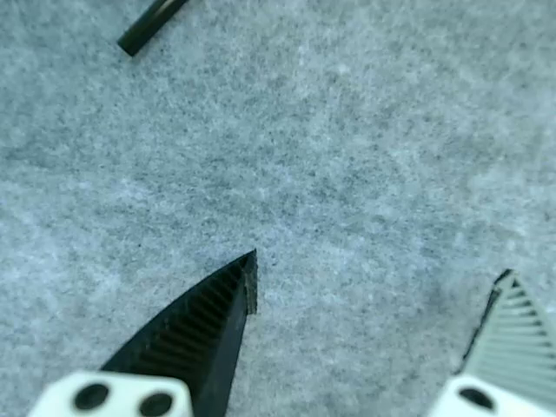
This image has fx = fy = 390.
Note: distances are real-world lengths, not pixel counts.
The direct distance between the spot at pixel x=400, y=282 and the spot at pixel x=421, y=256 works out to 10 millimetres.
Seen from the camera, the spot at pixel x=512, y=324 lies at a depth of 94 millimetres.
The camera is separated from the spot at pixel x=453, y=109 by 107 millimetres.
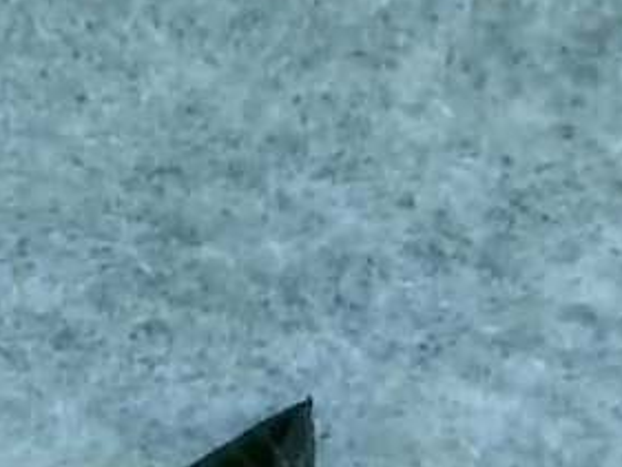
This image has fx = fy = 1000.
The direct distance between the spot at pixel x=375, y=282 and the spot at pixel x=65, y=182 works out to 37 millimetres.
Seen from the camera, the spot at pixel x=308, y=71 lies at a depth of 110 millimetres.
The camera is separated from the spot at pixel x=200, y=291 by 116 millimetres.
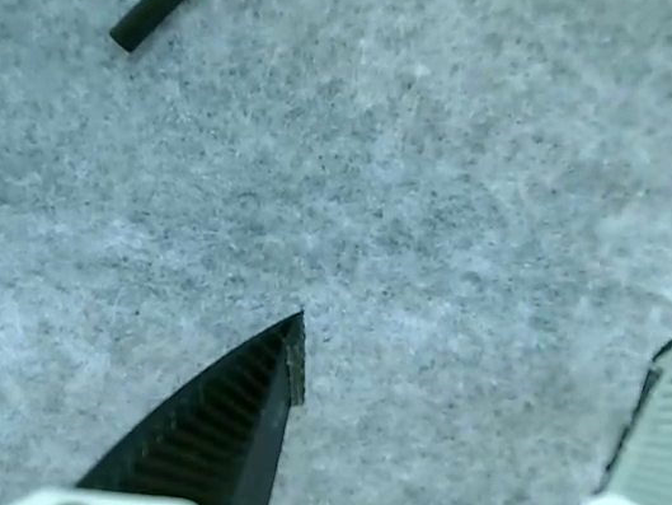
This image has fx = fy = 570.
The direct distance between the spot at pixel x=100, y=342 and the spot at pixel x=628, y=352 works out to 115 millimetres.
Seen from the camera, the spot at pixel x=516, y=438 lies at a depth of 130 millimetres.
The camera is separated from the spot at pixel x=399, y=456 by 132 millimetres.
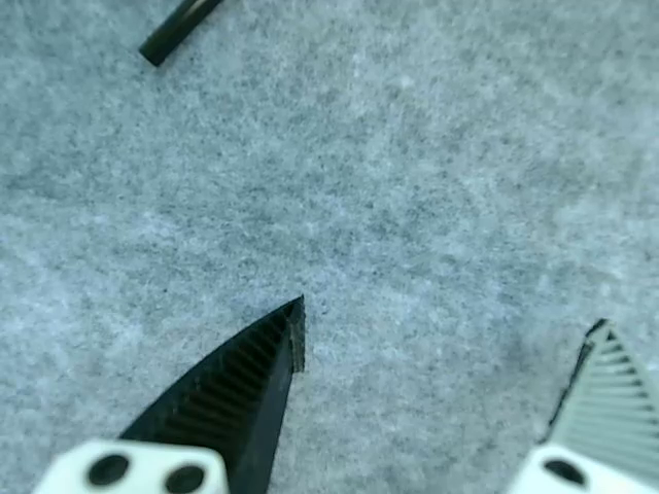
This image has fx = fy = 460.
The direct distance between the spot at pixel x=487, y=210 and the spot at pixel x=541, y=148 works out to 18 millimetres.
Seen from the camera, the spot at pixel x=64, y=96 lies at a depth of 107 millimetres.
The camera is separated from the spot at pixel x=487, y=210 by 113 millimetres.
